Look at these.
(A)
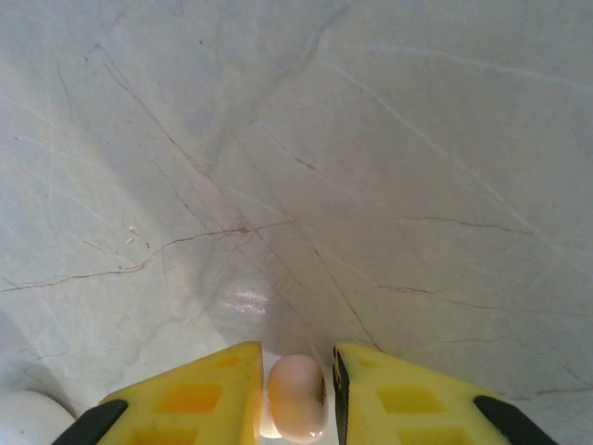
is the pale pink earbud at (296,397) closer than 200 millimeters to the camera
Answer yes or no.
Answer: Yes
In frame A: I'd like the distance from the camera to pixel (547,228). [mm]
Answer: 69 millimeters
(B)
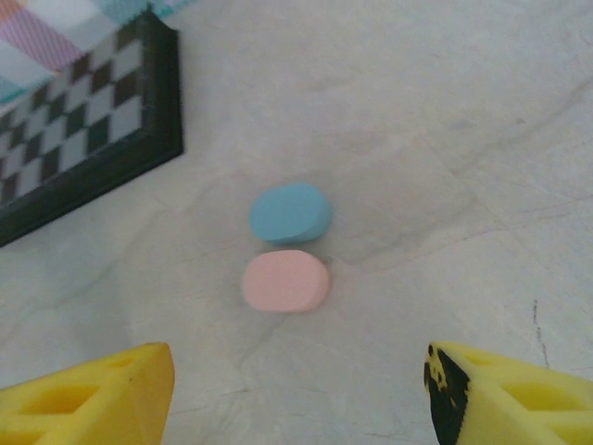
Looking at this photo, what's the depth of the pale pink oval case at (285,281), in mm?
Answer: 241 millimeters
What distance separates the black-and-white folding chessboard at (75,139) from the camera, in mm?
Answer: 392 millimeters
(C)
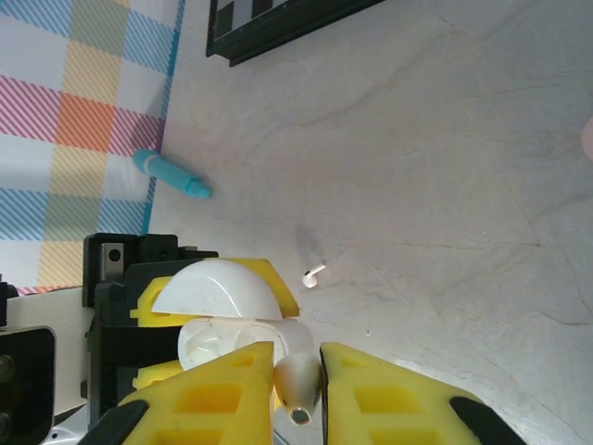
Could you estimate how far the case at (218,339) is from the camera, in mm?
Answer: 121 millimeters
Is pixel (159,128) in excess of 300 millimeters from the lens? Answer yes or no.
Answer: Yes
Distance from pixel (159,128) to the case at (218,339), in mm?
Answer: 705 millimeters
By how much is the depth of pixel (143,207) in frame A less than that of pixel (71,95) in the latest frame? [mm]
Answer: 525 millimeters
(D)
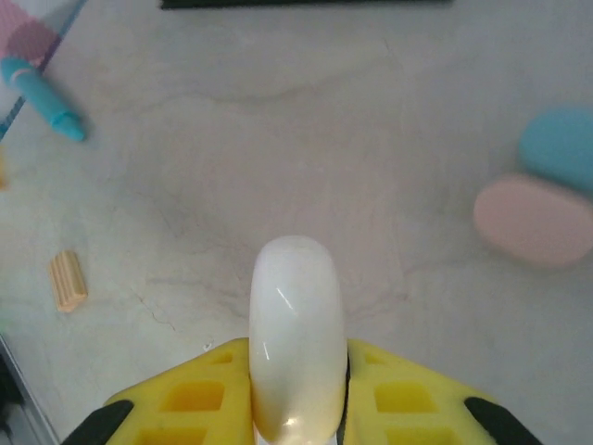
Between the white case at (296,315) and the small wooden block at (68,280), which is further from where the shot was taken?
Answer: The small wooden block
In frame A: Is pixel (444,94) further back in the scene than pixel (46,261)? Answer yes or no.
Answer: No
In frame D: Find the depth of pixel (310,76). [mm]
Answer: 321 millimeters
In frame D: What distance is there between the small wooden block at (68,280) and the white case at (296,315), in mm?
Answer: 385 millimeters
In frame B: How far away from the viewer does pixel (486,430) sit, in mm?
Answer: 65 millimeters
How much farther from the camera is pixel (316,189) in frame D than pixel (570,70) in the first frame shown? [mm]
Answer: 226 millimeters
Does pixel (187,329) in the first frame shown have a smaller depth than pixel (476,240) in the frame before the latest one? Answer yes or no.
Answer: Yes
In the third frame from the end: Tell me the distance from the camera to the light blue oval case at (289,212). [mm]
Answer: 257 millimeters
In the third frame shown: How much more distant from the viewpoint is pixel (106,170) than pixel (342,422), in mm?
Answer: 633 millimeters
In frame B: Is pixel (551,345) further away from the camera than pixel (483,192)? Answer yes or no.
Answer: No
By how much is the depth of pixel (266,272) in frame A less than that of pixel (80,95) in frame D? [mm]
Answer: 395 millimeters
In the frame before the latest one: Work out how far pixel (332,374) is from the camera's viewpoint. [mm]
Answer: 72 millimeters
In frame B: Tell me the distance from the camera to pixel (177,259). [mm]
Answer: 327 millimeters
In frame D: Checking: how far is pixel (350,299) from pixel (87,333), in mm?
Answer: 269 millimeters
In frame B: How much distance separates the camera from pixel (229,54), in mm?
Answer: 377 millimeters
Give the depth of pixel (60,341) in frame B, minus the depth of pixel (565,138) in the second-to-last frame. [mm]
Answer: 130 millimeters
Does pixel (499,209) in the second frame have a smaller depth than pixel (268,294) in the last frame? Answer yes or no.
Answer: No
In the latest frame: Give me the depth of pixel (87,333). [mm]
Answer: 356 millimeters
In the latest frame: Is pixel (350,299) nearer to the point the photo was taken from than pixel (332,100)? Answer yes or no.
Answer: Yes
